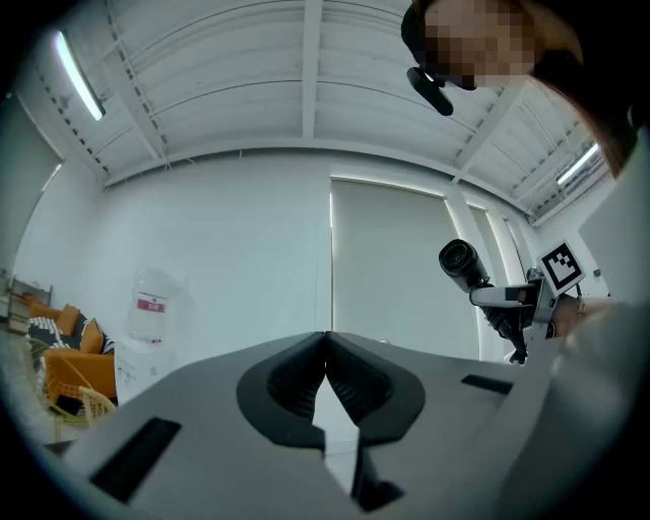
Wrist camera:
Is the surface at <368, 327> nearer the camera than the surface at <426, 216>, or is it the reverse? surface at <368, 327>
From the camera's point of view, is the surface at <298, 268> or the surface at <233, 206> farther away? surface at <233, 206>
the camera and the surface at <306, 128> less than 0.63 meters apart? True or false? False.
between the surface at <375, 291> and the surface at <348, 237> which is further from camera surface at <348, 237>
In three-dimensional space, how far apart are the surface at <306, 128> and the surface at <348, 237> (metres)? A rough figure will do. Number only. 1.3
